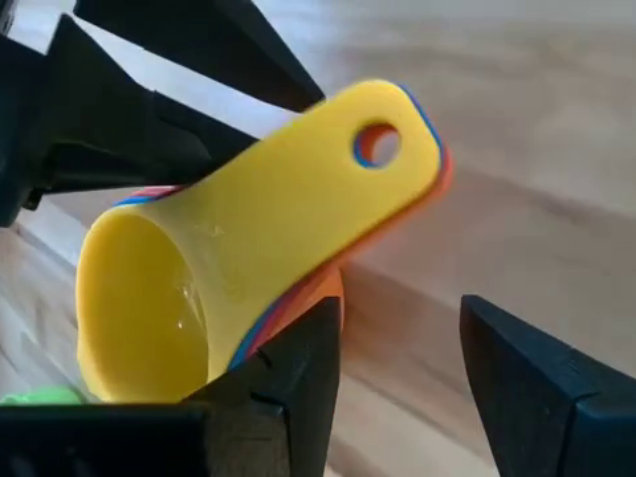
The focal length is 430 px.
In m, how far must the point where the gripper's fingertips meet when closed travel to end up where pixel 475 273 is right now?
0.037

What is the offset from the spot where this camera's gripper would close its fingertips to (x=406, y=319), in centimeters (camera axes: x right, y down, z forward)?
(0.8, 1.0, 4.1)

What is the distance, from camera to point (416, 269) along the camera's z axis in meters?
0.144

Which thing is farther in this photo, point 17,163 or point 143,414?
point 17,163

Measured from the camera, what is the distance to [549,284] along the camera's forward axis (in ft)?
0.386

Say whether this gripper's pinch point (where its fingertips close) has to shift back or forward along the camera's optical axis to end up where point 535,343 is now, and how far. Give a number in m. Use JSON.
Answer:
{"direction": "back", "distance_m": 0.034}

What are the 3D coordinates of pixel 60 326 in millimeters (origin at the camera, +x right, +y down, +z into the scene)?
(-182, 63, 327)

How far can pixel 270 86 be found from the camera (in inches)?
5.43

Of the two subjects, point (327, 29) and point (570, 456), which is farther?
point (327, 29)

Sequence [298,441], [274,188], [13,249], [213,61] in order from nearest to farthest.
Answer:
[298,441], [274,188], [213,61], [13,249]

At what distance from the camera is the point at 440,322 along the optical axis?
14.0 cm

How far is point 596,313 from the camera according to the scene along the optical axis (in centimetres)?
11.0

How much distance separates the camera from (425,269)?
14.2 cm

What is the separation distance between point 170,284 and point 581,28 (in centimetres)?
14.6

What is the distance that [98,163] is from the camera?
0.103 metres

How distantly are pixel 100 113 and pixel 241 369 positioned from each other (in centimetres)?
5.7

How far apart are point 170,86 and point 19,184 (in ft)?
0.507

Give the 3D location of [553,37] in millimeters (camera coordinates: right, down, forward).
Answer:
(64, -55, 111)

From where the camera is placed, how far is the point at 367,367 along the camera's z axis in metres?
0.161

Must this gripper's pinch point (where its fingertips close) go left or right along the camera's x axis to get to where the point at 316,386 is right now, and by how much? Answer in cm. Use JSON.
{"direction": "left", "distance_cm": 2.3}

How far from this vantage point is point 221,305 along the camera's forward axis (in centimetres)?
10.9

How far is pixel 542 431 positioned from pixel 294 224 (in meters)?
0.064

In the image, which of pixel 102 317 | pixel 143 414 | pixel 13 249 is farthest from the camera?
pixel 13 249

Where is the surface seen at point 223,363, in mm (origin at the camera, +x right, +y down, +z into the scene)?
(-23, 31, 110)

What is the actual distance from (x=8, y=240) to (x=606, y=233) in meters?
0.416

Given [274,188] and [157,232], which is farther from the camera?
[157,232]

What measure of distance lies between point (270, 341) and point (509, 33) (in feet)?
0.351
